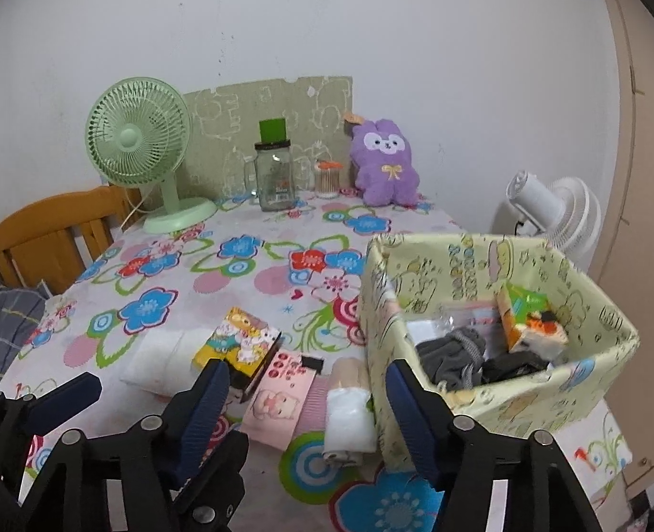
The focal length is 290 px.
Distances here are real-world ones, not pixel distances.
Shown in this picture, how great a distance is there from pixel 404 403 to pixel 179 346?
21.4 centimetres

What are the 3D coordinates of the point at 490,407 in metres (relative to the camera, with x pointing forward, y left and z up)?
(0.102, -0.072, -0.059)

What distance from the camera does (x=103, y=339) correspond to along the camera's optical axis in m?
0.267

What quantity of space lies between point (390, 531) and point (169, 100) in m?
0.605

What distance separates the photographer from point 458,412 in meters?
0.101

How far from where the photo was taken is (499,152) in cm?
69.1

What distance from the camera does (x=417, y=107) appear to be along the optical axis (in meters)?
0.628

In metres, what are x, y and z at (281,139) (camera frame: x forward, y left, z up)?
(0.529, 0.085, 0.246)

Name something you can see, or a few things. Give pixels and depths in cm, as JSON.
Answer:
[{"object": "box", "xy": [490, 405], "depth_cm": 10.2}]

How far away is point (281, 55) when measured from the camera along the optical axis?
540mm

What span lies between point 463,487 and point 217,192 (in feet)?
2.464

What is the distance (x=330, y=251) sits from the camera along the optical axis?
0.428m

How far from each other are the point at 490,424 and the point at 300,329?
203mm

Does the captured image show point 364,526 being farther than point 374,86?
No

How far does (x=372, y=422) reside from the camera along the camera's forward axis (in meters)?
0.181

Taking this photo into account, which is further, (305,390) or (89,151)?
(89,151)

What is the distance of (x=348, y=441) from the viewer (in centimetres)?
16.5

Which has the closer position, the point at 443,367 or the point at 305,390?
the point at 443,367
